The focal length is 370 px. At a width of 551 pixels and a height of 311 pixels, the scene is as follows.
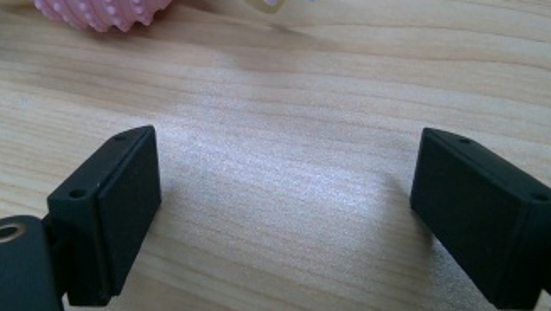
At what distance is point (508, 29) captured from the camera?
14.2 centimetres

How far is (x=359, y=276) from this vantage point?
0.327 feet

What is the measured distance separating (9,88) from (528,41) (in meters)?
0.187

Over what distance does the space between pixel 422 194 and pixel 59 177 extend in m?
0.100

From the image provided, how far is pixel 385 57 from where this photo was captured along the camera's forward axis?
0.433 ft

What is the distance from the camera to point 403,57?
13.3 cm

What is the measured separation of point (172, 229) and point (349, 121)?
6.4cm

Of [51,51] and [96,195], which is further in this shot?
[51,51]

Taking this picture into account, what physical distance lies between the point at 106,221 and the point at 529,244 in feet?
0.236

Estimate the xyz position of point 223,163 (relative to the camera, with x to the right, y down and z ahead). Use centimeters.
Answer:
(-1.6, 0.2, 11.1)

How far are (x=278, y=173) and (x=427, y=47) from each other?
7.5cm

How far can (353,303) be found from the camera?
0.317 ft

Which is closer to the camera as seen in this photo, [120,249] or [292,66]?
[120,249]

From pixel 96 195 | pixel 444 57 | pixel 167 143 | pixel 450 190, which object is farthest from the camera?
pixel 444 57

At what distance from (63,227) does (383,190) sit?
8.4 cm

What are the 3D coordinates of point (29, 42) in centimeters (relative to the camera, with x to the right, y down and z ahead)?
(-9.0, -4.1, 12.6)

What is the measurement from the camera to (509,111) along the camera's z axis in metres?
0.125

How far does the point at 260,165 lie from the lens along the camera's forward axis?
0.111 meters

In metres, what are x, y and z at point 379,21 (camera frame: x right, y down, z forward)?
(0.040, -0.052, 0.140)

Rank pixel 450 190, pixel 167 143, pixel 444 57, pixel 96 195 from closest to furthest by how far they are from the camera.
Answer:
1. pixel 96 195
2. pixel 450 190
3. pixel 167 143
4. pixel 444 57

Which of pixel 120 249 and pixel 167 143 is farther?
pixel 167 143

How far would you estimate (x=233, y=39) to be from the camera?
13.2 cm

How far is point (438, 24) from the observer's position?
0.461 feet
